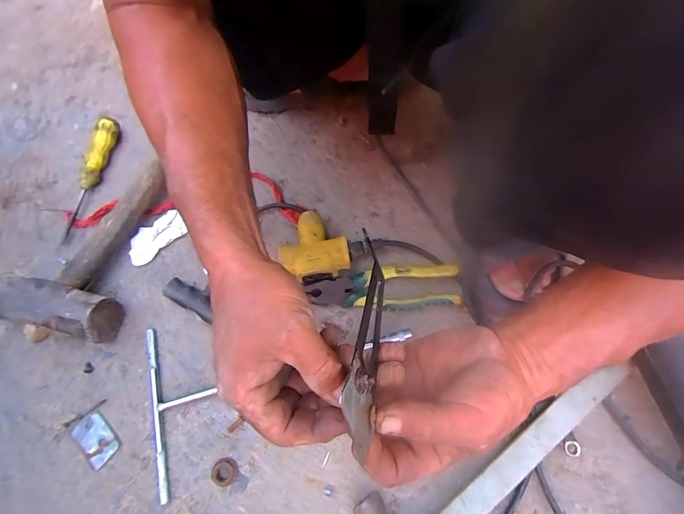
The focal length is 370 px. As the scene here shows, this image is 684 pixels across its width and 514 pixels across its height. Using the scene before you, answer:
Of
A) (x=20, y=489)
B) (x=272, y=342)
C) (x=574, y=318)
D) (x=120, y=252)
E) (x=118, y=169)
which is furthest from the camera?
(x=118, y=169)

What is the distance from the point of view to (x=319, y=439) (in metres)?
0.230

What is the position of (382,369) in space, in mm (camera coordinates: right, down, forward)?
(27, 76, 253)

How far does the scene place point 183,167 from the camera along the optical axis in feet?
0.882

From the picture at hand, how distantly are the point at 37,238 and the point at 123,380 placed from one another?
0.249 meters

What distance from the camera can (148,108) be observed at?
28.1cm

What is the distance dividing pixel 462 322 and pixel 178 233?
1.250 feet

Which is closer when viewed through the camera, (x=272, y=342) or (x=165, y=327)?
(x=272, y=342)

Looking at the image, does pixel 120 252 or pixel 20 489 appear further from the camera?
pixel 120 252

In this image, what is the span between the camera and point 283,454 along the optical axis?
389 mm

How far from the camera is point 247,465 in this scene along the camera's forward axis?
38.7 centimetres

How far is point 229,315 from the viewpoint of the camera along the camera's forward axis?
230 mm

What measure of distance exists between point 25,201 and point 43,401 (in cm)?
29.9

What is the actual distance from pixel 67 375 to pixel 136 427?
0.109m

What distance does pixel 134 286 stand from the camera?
1.552 ft

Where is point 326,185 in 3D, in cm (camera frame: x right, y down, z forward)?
(-2.2, -10.0, 52.1)

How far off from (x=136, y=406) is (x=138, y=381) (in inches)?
1.06

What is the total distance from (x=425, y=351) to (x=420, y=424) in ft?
0.225

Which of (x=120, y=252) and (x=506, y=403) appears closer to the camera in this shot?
(x=506, y=403)

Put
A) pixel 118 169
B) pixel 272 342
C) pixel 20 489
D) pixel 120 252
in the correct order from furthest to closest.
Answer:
pixel 118 169 > pixel 120 252 > pixel 20 489 > pixel 272 342

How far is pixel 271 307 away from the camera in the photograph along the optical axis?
0.745ft

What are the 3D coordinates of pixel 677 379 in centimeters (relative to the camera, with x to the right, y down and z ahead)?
(30.5, 11.1, 33.9)

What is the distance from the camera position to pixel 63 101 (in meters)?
0.619
